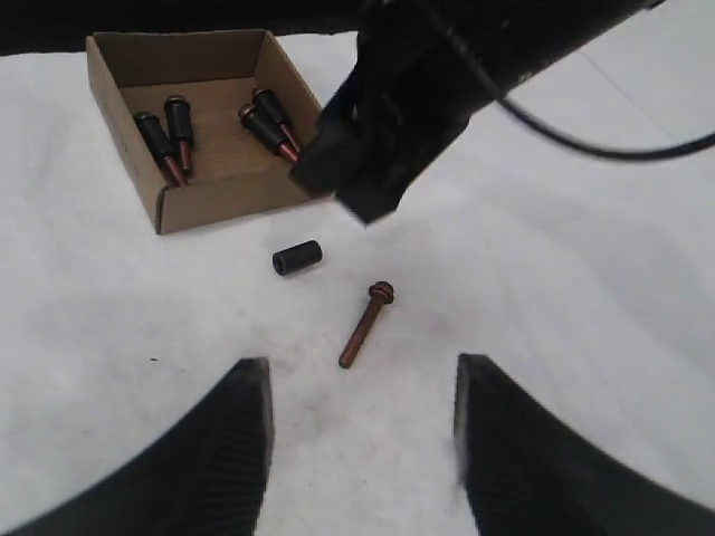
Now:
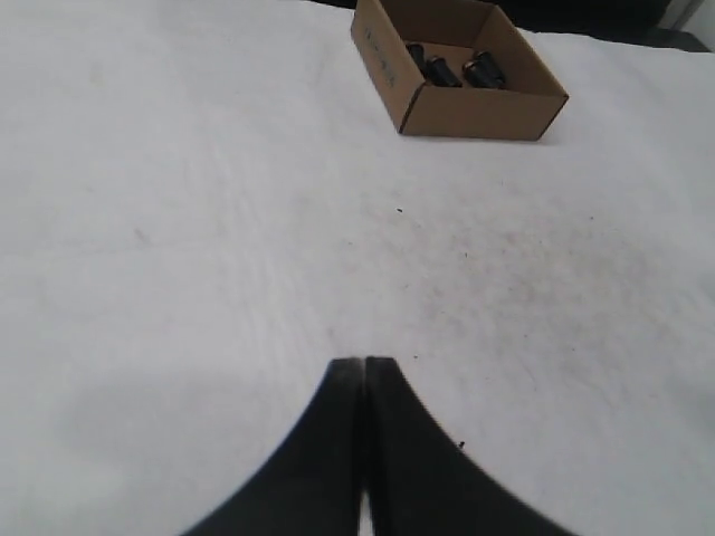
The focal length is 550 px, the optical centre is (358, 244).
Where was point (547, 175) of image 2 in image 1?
[342, 243]
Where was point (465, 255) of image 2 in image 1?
hidden
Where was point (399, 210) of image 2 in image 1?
[153, 360]
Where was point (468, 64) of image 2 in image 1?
[245, 110]
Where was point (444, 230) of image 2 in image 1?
[214, 366]
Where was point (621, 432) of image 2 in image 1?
out of view
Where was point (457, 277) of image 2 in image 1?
hidden
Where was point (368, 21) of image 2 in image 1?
[101, 85]
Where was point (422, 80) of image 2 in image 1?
[163, 184]
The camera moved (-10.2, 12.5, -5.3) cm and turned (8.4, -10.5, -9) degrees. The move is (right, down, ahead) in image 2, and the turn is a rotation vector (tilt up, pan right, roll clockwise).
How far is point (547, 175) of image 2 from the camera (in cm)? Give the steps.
Same point in image 1: (342, 243)
Lens distortion: small
Corrected for the turn = (342, 243) rotated by (-8.4, 10.5, 9) degrees = (438, 330)
Parallax in y = 330 − 175 = 155 px
Pixels from centre = 330 − 244 = 86 px
Depth = (focal length × move down − pixels from centre × move ahead) ÷ parallax = (550 × 12.5 − 86 × (-5.3)) ÷ 155 = (6875 − (-455.8)) ÷ 155 = 7330.8 ÷ 155 = 47.3 cm
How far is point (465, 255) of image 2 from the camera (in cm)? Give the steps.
Same point in image 1: hidden, so can't triangulate
Depth ≈ 38.1 cm
